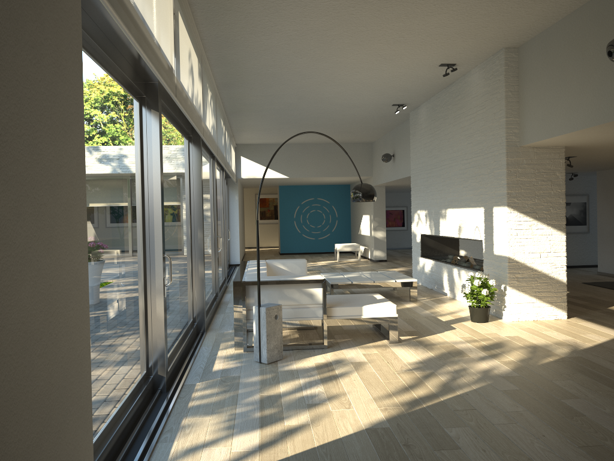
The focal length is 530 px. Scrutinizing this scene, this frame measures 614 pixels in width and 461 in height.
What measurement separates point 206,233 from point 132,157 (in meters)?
3.00

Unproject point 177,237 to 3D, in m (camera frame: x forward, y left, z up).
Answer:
(4.80, 1.17, -0.12)

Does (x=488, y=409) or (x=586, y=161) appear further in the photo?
(x=586, y=161)

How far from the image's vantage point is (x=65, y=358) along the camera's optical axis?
1643 millimetres

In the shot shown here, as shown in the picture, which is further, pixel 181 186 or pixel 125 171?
pixel 181 186

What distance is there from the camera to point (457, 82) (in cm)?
732

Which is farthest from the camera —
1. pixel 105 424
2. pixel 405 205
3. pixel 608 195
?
pixel 405 205

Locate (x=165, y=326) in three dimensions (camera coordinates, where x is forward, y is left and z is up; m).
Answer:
(3.84, 1.02, -0.74)

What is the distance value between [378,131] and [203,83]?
21.1 ft

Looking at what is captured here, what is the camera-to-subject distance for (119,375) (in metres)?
3.07

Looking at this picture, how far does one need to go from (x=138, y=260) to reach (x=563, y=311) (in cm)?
475

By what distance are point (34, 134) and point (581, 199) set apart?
38.7ft

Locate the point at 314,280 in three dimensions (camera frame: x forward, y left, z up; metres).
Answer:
(4.89, -0.07, -0.52)

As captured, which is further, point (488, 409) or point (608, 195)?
point (608, 195)

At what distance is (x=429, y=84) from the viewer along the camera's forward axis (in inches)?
297

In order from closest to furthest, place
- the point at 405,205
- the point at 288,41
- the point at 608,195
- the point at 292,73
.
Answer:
the point at 288,41, the point at 292,73, the point at 608,195, the point at 405,205

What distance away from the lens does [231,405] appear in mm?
3490

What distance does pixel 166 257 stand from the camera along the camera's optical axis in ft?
13.8

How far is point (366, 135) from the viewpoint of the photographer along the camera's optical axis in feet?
40.5

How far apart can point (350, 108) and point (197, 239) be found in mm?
4463

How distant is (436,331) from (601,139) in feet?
8.57

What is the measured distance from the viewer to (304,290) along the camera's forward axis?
497 centimetres

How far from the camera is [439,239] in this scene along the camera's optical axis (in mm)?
9183
